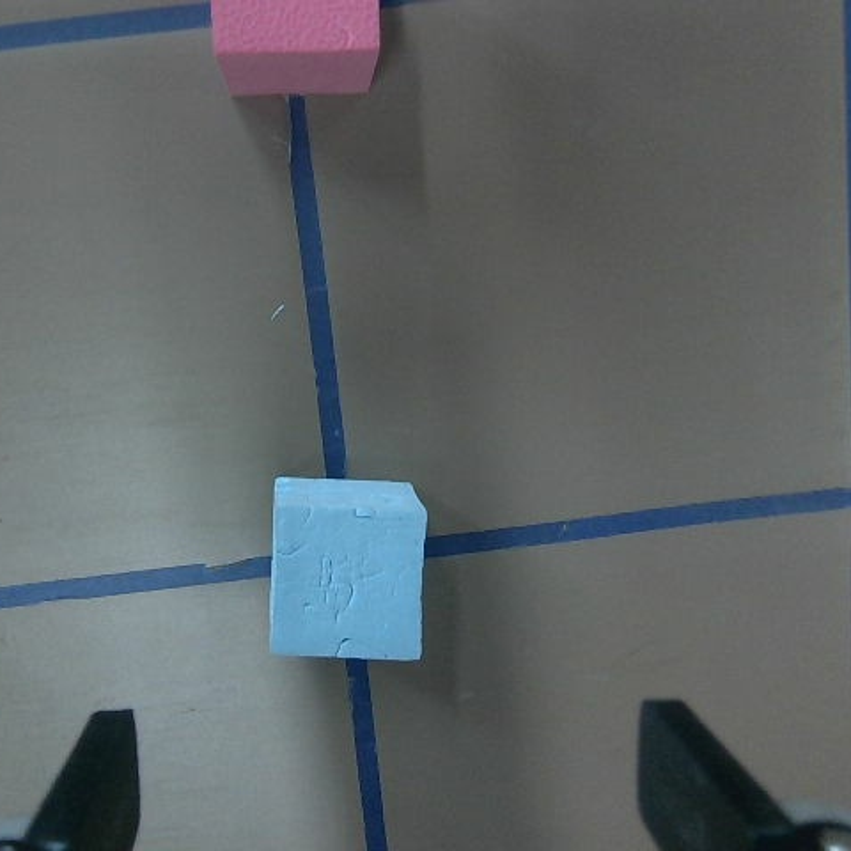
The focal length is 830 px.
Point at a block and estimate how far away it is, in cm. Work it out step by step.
Position in the image: (346, 568)
Endpoints: (344, 656), (351, 480)
Size in pixels = sqrt((351 - 344)**2 + (656 - 480)**2) = 176 px
True size ~ 7.4 cm
Depth = focal length * true size / size in pixels = 830 * 7.4 / 176 = 34.9 cm
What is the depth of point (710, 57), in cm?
34.2
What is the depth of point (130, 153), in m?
0.352
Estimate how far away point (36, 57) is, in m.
0.344
